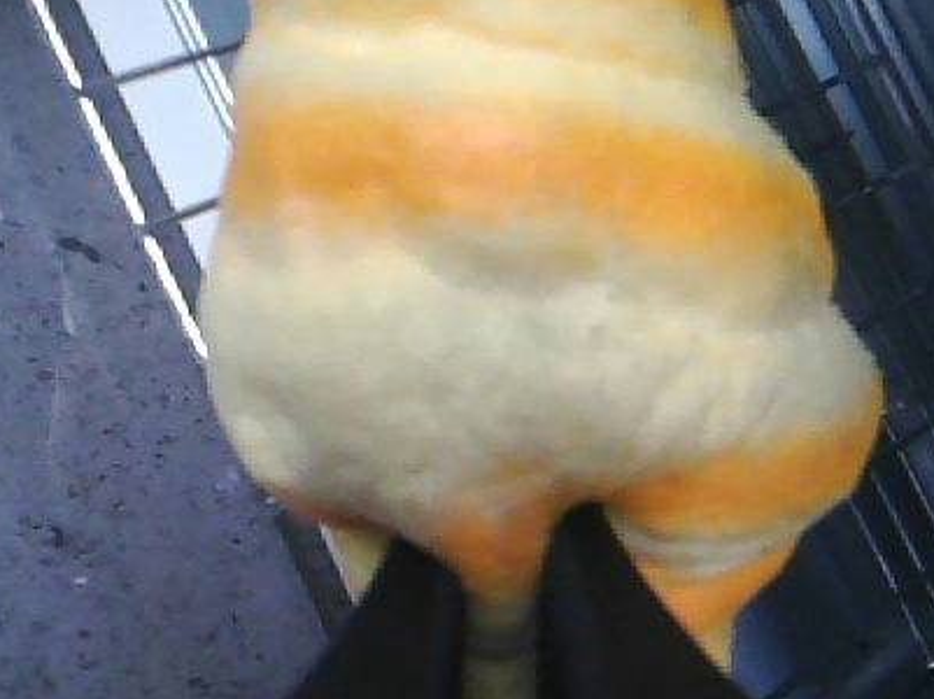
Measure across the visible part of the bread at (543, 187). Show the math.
Physical size ~ 6.1 cm
Edge pixels: (234, 165), (819, 207)
Size in the image = sqrt((819 - 234)**2 + (207 - 165)**2) = 587 px
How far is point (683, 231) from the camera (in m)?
0.108
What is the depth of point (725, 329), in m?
0.111
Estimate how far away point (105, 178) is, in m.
0.249
